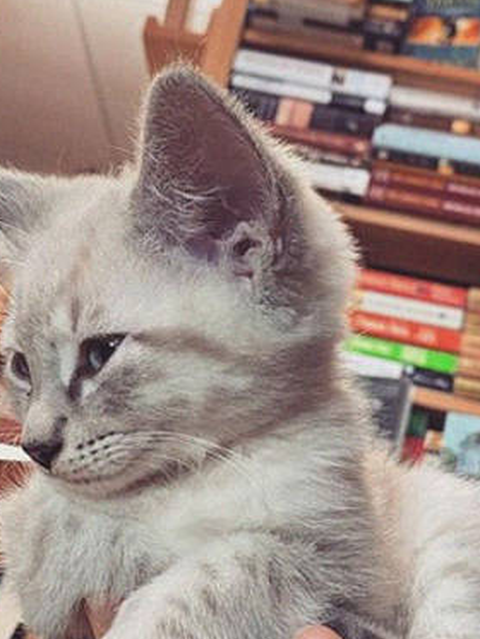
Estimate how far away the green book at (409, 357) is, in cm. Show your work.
Endpoints: (348, 343), (457, 366)
Actual span ≈ 23.2 cm
Span in pixels = √((457 - 348)² + (366 - 343)²) = 111 px
Focal length ≈ 980 px
Depth = focal length × actual span / span in pixels = 980 × 23.2 / 111 = 204.8 cm
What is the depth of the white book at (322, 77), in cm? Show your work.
Endpoints: (234, 60), (391, 89)
Actual span ≈ 34.0 cm
Span in pixels = √((391 - 234)² + (89 - 60)²) = 160 px
Depth = focal length × actual span / span in pixels = 980 × 34.0 / 160 = 208.2 cm
